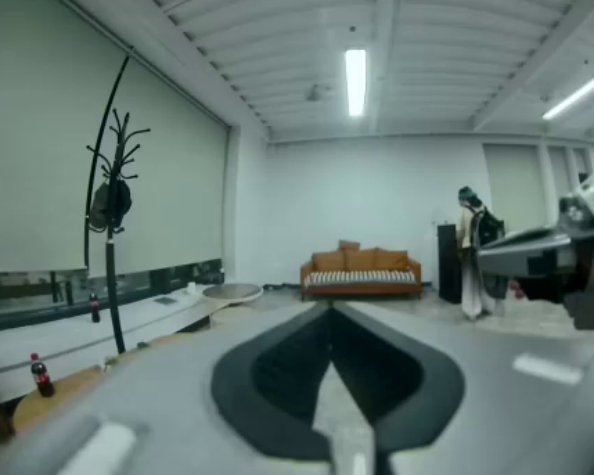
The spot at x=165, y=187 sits 1.91 m from the camera.
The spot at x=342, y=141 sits 3.36 m from the camera.
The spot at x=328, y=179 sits 3.46 m from the camera.
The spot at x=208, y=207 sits 2.57 m from the camera.
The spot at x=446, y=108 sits 2.33 m from the camera.
